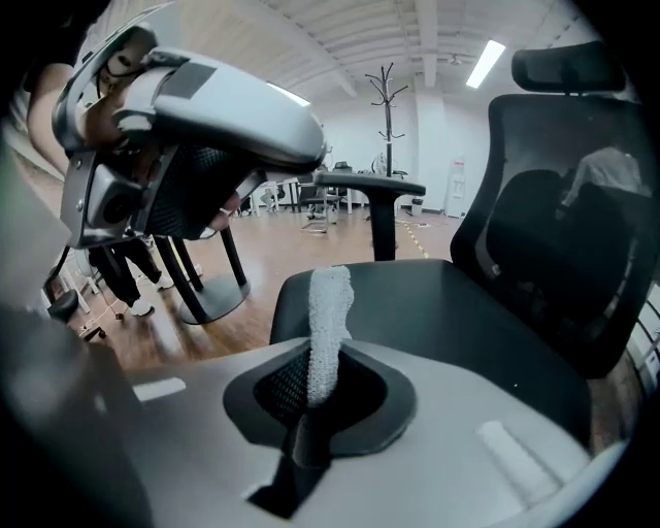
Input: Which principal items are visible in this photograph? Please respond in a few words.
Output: Office chairs, a coat stand, a gripper device, ceiling lights and people.
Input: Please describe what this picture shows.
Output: The picture shows a wide-angle view of a bright indoor workspace with a wooden floor, in which a black office chair stands close to the camera and a person's hand holds a grey device at the upper left.
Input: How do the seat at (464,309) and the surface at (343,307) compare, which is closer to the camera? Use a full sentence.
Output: The nearer to the camera, of the seat at (464,309) and the surface at (343,307), is the surface at (343,307).
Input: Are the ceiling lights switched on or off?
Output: The ceiling lights are switched on.
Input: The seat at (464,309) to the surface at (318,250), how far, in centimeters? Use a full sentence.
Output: The straight-line distance between the seat at (464,309) and the surface at (318,250) is 145 cm.
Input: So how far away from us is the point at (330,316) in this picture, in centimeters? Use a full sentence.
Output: From the lens, the point at (330,316) is about 9 cm away.
